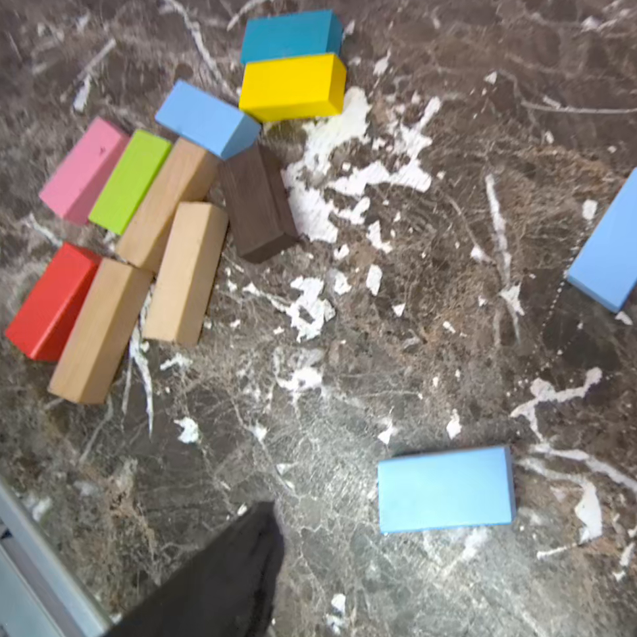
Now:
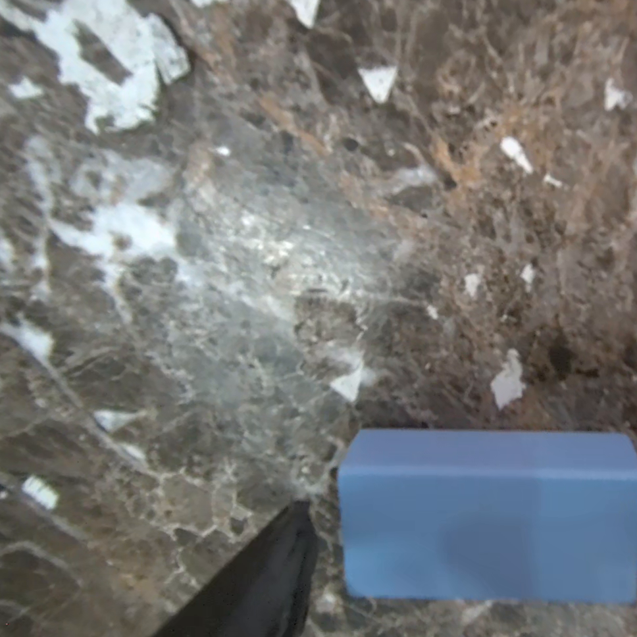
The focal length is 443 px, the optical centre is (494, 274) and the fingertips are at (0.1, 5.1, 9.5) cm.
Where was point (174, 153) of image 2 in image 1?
[325, 345]
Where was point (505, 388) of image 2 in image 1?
[452, 428]
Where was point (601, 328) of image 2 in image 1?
[491, 393]
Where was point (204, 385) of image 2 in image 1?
[325, 444]
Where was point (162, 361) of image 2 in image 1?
[309, 435]
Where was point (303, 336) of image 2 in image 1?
[367, 414]
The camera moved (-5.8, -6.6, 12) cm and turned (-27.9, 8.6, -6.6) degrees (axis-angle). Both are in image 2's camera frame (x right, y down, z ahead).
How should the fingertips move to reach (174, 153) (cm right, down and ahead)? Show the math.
Match in image 1: (325, 345)
Lens distortion: small
Without the rotation = (325, 345) rotated by (27.9, -8.6, 6.6) degrees = (236, 92)
Shift in x = 236 - 174 = 62 px
Pixels from centre = 236 - 494 = -258 px
Depth = (focal length × move right - pixels from centre × move ahead) / shift = (443 × (-5.8) - (-258) × 12) / 62 = (-2569.4 - (-3096)) / 62 = 526.6 / 62 = 8.5 cm
Right of the camera = (x - centre x) × depth / focal length = (174 - 494) × 8.5 / 443 = -6.1 cm
Down from the camera = (y - centre y) × depth / focal length = (153 - 274) × 8.5 / 443 = -2.3 cm
Offset = (right, down, depth) - fingertips = (-6.1, -2.3, 8.5) - (0.1, 5.1, 9.5) = (-6.2, -7.4, -1.0) cm
Between the fingers? no
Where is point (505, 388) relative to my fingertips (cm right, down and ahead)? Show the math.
Match in image 1: (452, 428)
Lens distortion: small
Without the rotation = (452, 428) rotated by (27.9, -8.6, 6.6) degrees = (381, 197)
Shift in y = 197 - 388 = -191 px
Pixels from centre = 197 - 274 = -77 px
Depth = (focal length × move down - pixels from centre × move ahead) / shift = (443 × (-6.6) - (-77) × 12) / (-191) = (-2923.8 - (-924)) / (-191) = -1999.8 / (-191) = 10.5 cm
Right of the camera ≈ 0.2 cm
Down from the camera ≈ 2.5 cm
Offset = (right, down, depth) - fingertips = (0.2, 2.5, 10.5) - (0.1, 5.1, 9.5) = (0.1, -2.6, 1.0) cm
Between the fingers? no
